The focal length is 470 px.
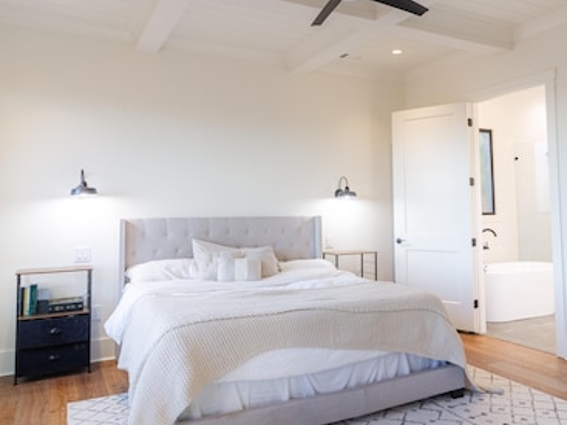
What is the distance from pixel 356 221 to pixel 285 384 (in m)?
3.06

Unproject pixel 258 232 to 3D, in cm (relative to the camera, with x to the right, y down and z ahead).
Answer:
(-25, 19, 487)

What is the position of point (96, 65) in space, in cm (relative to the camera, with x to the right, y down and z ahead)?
(-172, -136, 430)

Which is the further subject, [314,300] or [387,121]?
[387,121]

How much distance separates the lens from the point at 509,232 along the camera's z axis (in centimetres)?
667

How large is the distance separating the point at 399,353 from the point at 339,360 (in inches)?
18.3

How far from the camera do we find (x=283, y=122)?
511cm

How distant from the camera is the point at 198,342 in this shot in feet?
8.19

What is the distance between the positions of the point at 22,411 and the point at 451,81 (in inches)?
194

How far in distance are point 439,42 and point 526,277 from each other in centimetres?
304

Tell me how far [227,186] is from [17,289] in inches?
78.9

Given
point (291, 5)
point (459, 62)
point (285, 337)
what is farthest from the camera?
point (459, 62)

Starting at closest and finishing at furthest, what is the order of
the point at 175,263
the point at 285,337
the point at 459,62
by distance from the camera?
the point at 285,337
the point at 175,263
the point at 459,62

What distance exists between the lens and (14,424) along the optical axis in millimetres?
3082

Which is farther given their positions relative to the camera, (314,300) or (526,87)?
(526,87)

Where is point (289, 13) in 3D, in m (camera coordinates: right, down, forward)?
(0.05, -1.67, 3.77)

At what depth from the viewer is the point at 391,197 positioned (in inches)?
225

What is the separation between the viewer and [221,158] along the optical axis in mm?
4798

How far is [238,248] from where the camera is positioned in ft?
15.4

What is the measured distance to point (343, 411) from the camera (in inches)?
111

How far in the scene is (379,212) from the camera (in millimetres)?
5659

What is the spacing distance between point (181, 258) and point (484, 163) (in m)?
4.50

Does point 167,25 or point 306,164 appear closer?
point 167,25
